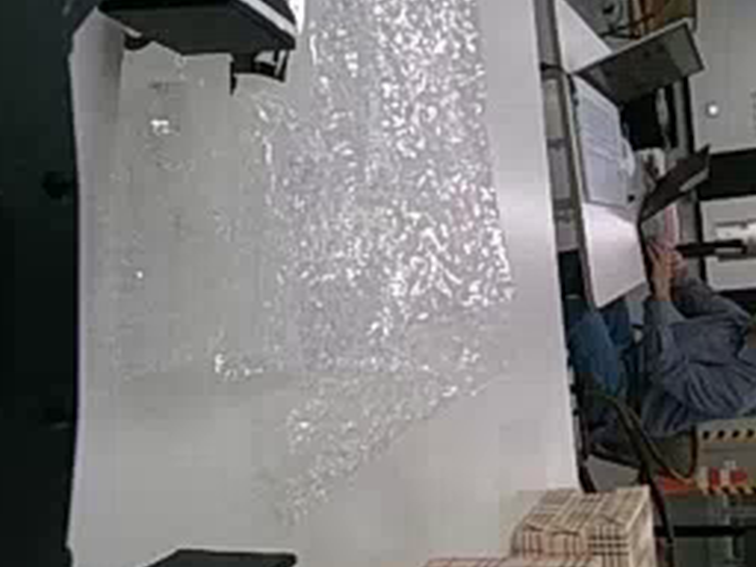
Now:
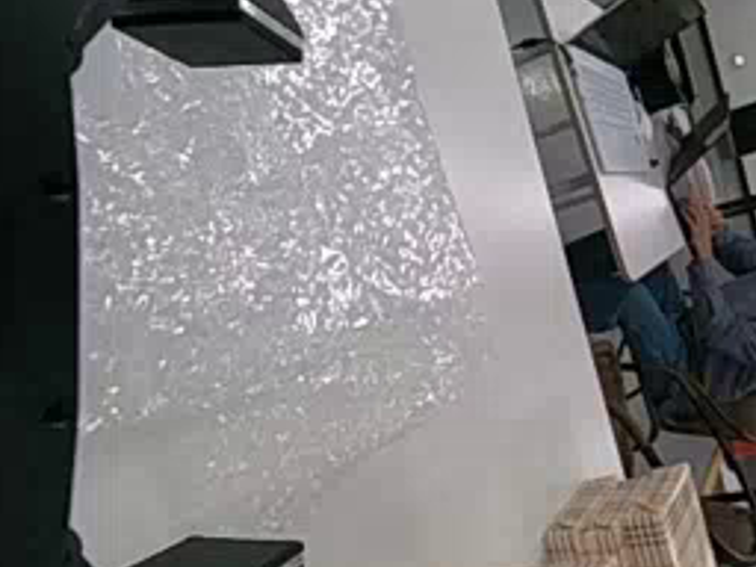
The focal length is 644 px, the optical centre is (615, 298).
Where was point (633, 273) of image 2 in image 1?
[599, 300]
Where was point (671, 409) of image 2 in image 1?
[604, 435]
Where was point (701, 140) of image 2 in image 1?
[677, 185]
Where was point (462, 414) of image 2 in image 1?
[465, 411]
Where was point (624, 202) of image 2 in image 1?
[600, 231]
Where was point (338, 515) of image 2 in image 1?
[365, 484]
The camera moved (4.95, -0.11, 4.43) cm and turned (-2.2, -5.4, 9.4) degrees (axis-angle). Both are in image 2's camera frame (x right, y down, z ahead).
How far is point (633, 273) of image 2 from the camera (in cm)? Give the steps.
In image 1: (599, 300)
Lens distortion: small
With the camera's turn undone = (599, 300) rotated by (2.2, 5.4, -9.4) degrees = (658, 273)
Shift in x = 658 − 633 = 25 px
Pixels from centre = 658 − 615 = 43 px
Depth = (focal length × move right − pixels from centre × move ahead) / shift = (644 × 4.95 − 43 × 4.43) / 25 = (3187.8 − 190.49) / 25 = 2997.31 / 25 = 119.9 cm
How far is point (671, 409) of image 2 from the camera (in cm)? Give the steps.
In image 1: (604, 435)
Lens distortion: small
With the camera's turn undone = (604, 435) rotated by (2.2, 5.4, -9.4) degrees = (685, 405)
Shift in x = 685 − 671 = 14 px
Pixels from centre = 685 − 615 = 70 px
Depth = (focal length × move right − pixels from centre × move ahead) / shift = (644 × 4.95 − 70 × 4.43) / 14 = (3187.8 − 310.1) / 14 = 2877.7 / 14 = 205.5 cm
